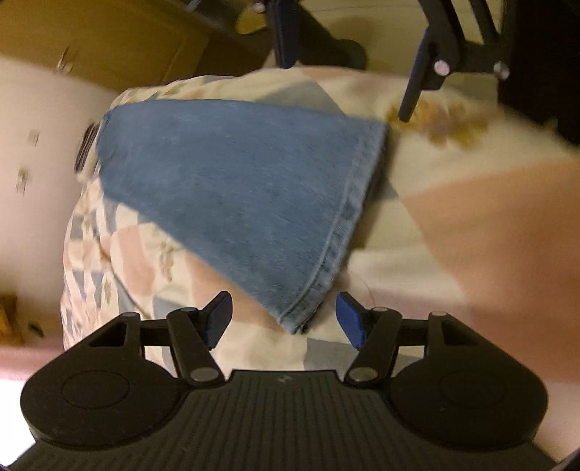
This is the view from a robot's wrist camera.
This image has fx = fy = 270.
whether the spot at (214, 263) is farther from the viewer than the spot at (95, 142)
(A) Yes (B) No
Answer:
B
Is the spot at (149, 197) set back farther from the camera than the spot at (110, 46)?
(A) No (B) Yes
Answer:
A
Determine whether the spot at (72, 309) is positioned farther from the camera than the spot at (301, 90).
(A) Yes (B) No
Answer:
A
